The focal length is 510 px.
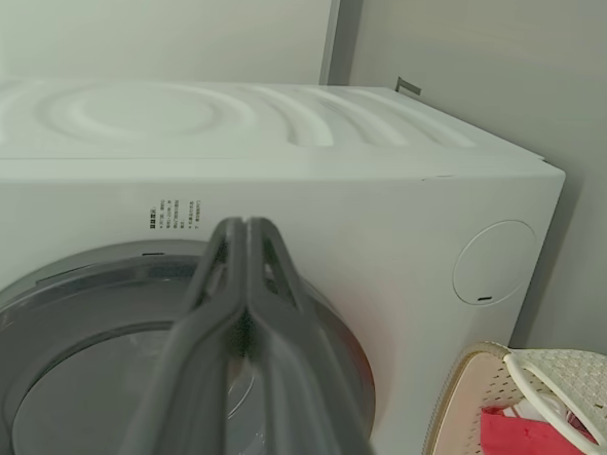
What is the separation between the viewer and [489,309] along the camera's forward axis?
568 mm

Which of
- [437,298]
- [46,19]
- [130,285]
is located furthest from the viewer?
[46,19]

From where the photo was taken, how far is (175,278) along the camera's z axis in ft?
1.37

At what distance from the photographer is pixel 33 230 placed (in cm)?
42.4

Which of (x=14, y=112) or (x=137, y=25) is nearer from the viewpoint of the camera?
(x=14, y=112)

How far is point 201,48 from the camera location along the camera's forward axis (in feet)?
3.16

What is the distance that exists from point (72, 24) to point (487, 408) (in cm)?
90.6

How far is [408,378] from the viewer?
22.99 inches

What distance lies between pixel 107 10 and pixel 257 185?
0.66 metres

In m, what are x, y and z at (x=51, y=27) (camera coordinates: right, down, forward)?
(-0.468, -0.376, 0.873)

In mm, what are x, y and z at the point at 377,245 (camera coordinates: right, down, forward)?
(69, 18, 502)

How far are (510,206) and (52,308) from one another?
1.454 feet

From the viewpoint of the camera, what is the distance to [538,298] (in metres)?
0.60

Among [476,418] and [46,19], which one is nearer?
[476,418]

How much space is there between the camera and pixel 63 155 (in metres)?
0.45

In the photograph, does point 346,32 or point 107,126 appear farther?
point 346,32

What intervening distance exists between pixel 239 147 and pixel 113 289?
0.636ft

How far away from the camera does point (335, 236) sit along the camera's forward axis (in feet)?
1.60

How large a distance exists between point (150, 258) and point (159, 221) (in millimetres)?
35

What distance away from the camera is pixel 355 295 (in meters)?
0.52

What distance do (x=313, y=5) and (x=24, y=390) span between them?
0.85 metres

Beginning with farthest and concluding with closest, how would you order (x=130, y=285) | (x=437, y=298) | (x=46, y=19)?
(x=46, y=19) > (x=437, y=298) > (x=130, y=285)

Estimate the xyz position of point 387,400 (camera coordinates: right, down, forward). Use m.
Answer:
(0.094, 0.197, 0.590)
